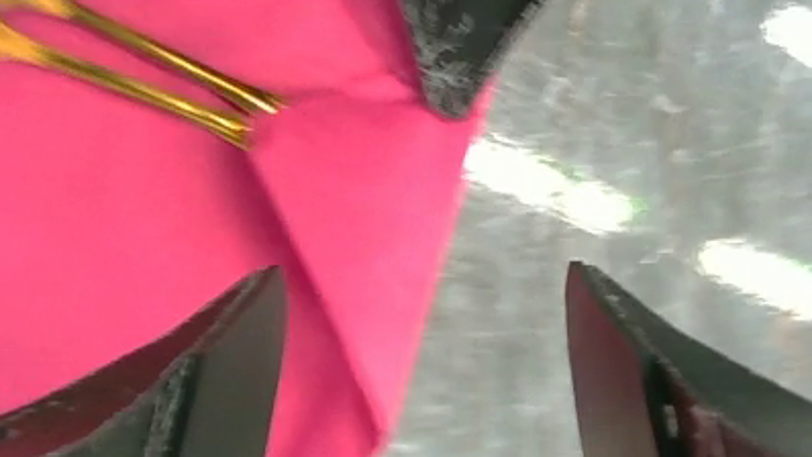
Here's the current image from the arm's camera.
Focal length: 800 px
**Question:** If the hand keeps moving straight where it points, how far until the fingertips are level with the napkin @ (76, 225)? No need to be exact.
**Answer:** About 56 mm

**Question:** State the lateral offset of the napkin @ (76, 225) with respect to the gripper tips. No need to be exact.
**Answer:** Left: 100 mm

